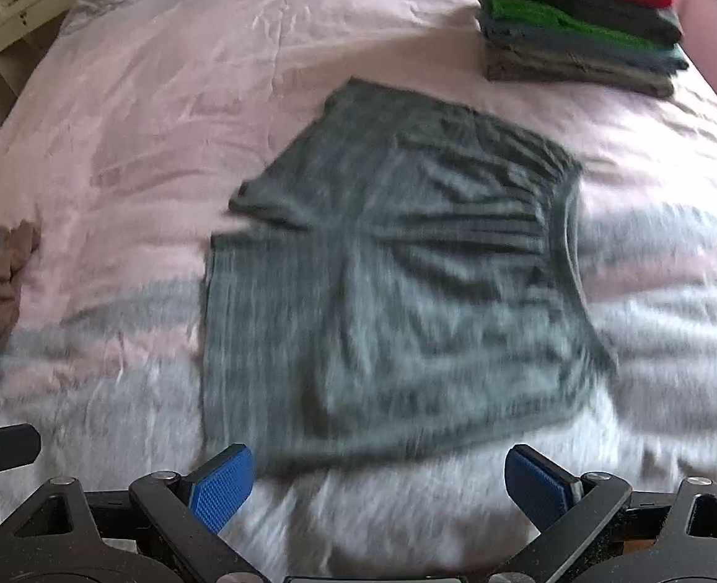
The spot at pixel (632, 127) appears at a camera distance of 51 cm.
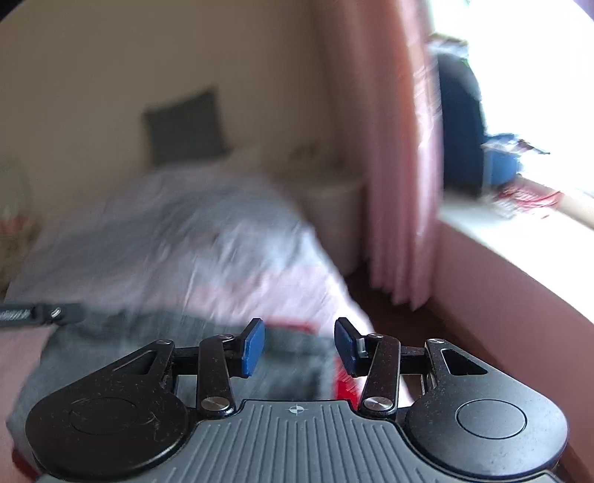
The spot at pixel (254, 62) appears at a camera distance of 120 cm.
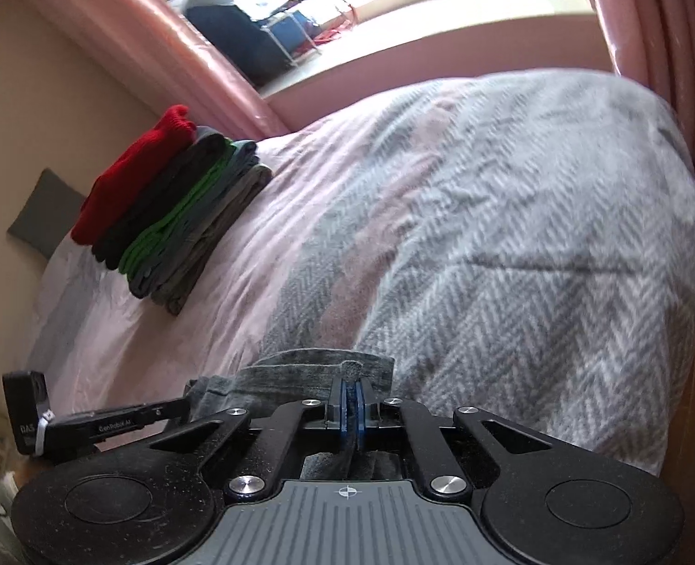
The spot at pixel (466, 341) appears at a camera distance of 19 cm.
